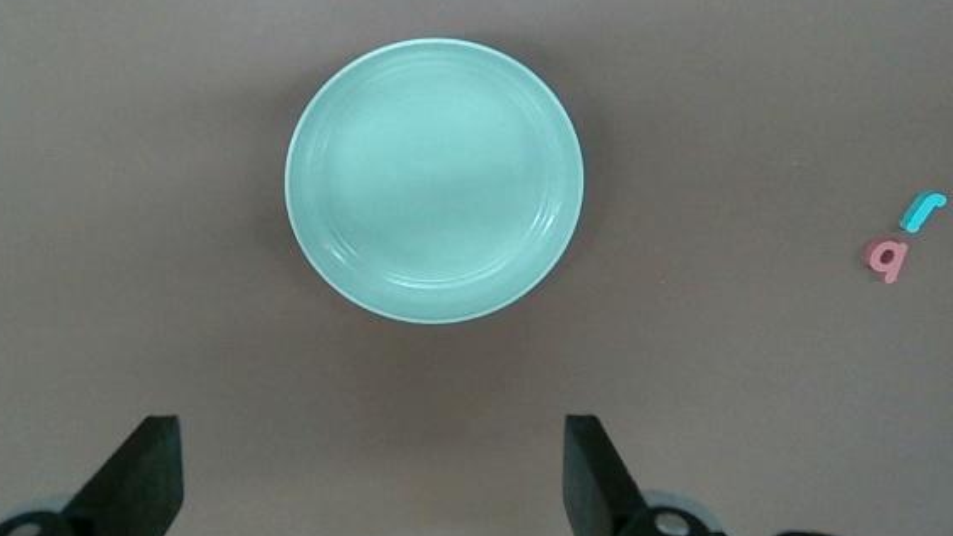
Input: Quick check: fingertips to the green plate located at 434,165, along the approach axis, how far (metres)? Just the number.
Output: 0.292
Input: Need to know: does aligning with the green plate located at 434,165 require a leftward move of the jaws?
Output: No.
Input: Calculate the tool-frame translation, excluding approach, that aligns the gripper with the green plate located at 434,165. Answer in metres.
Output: right: 0.023, up: 0.048
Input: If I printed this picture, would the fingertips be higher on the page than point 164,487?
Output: Yes.
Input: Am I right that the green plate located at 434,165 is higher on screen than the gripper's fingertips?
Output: Yes.
